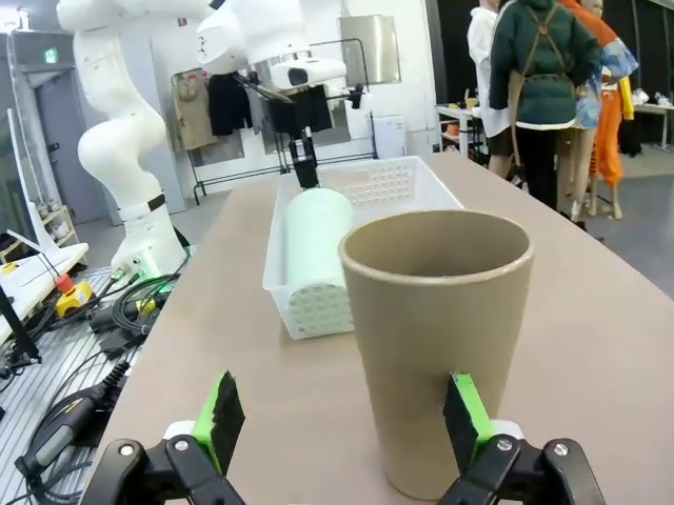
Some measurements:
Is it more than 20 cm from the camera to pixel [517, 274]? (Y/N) N
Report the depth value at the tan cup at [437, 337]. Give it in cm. 13.5 cm, roughly.
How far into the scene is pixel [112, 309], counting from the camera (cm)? Pixel [112, 309] sits about 68.1 cm away.
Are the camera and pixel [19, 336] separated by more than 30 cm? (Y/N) Y
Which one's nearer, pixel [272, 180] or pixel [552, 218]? Pixel [552, 218] sits closer.
